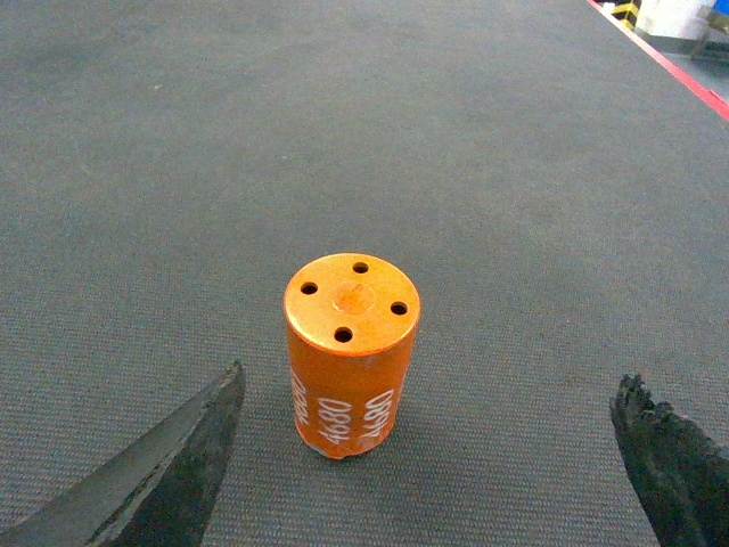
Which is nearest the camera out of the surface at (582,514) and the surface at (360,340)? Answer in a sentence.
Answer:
Of the surface at (582,514) and the surface at (360,340), the shallower in depth is the surface at (360,340).
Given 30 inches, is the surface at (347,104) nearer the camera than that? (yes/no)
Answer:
yes
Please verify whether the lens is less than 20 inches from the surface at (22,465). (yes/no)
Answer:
yes
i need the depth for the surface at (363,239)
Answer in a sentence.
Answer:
The distance from the camera to the surface at (363,239) is 11.7 inches.
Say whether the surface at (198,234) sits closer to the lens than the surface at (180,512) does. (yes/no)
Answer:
no
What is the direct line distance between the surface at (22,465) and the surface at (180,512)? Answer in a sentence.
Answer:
The direct distance between the surface at (22,465) and the surface at (180,512) works out to 5.9 inches.
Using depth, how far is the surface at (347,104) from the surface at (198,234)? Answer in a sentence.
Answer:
Measured point to point, the surface at (347,104) and the surface at (198,234) are 9.5 inches apart.
